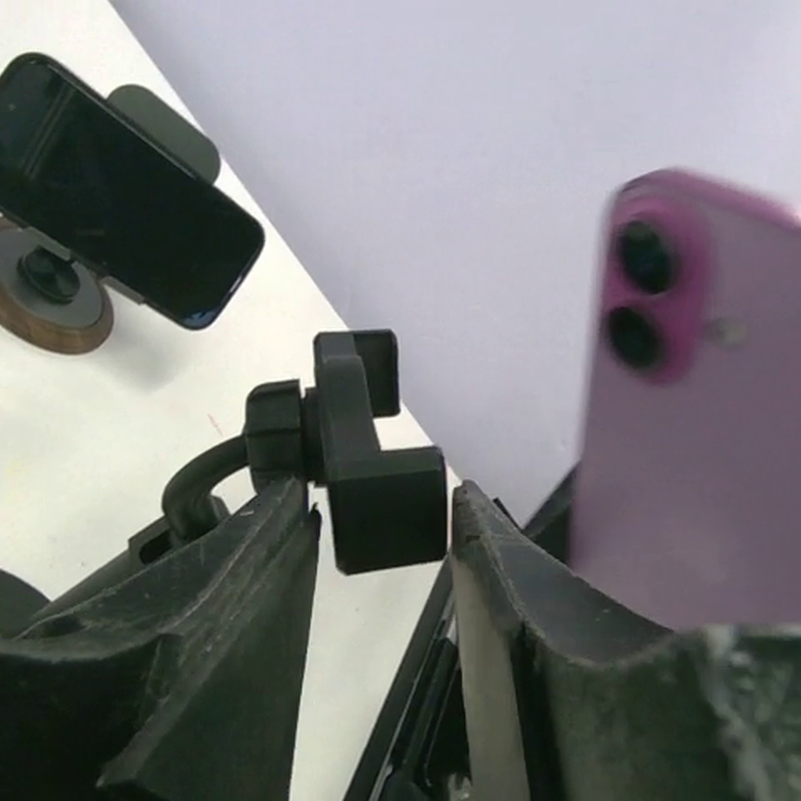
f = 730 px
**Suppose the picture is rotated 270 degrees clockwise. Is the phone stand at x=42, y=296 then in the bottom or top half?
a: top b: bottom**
b

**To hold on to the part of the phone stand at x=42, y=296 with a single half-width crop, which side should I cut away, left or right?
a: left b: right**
b

